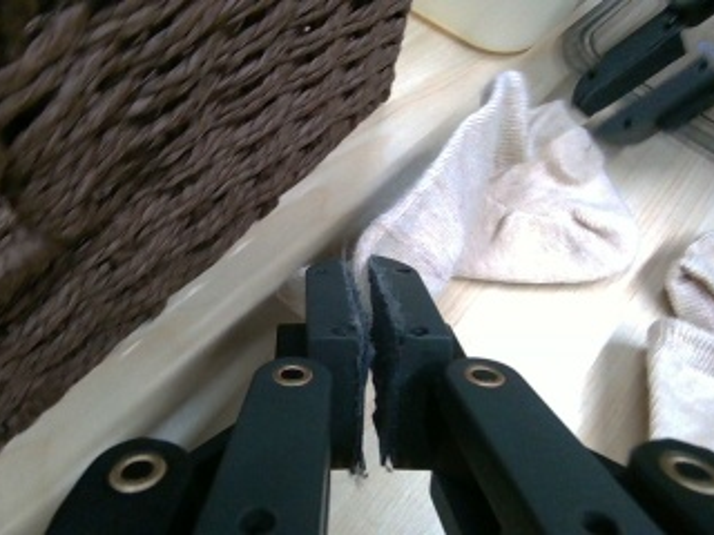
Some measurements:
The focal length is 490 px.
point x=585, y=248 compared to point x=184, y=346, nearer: point x=184, y=346
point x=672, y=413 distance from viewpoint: 154 millimetres
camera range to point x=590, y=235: 180 millimetres
